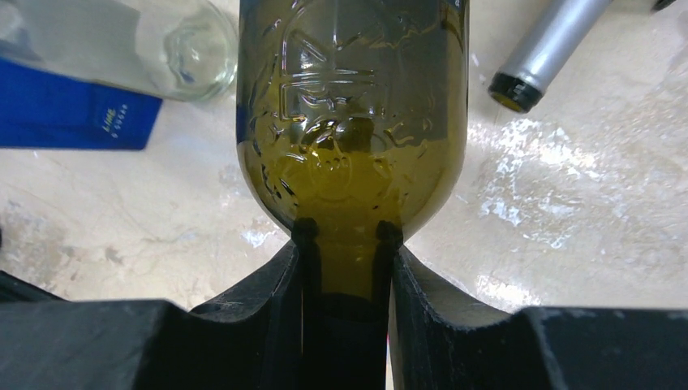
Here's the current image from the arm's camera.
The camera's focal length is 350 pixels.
What is the depth value of pixel 329,113 (meters)? Roughly is fine.
0.10 m
What's the distance between the silver cylinder at 552,49 and the bottle at 354,122 (meters)? Roughly is fine.
0.15 m
Pixel 337,66 is how far from the camera (meters)? Roughly is fine.
0.10 m
Which is the more faraway one, the bottle at 354,122 or the silver cylinder at 552,49?
The silver cylinder
Seen from the camera, which is farther off, pixel 493,166 or pixel 118,181?
Pixel 118,181
please estimate depth for pixel 481,70
Measure in meters. Roughly is fine.
0.25 m
